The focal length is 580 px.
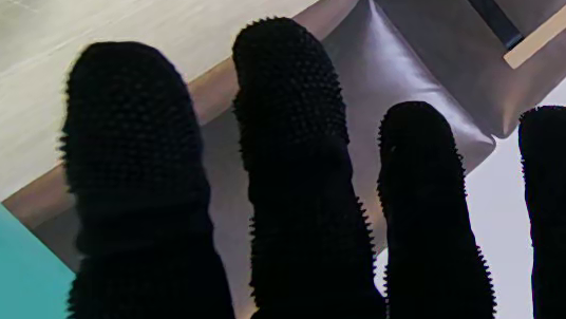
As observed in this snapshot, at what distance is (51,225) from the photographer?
53.4 cm

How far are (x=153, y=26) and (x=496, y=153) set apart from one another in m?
0.347

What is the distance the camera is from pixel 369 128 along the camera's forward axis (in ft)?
1.835

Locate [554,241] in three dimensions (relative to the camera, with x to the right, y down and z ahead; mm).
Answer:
(52, 16, 104)

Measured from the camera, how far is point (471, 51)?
577mm

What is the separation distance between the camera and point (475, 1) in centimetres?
40.9

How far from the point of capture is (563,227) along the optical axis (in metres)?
0.104

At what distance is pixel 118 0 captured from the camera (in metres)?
0.336

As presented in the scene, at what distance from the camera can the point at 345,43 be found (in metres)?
0.574

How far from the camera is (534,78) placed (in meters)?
0.573

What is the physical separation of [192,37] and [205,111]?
0.402ft

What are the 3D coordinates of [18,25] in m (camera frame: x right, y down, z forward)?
(-0.116, -0.062, 0.300)

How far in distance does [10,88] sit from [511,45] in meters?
0.319

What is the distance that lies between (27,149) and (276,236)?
0.387m

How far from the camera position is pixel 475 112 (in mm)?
564

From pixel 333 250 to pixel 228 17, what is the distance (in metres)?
0.394

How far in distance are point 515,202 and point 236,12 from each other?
32.2cm

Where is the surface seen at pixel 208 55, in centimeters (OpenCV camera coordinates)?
(-5.7, -8.6, 50.5)
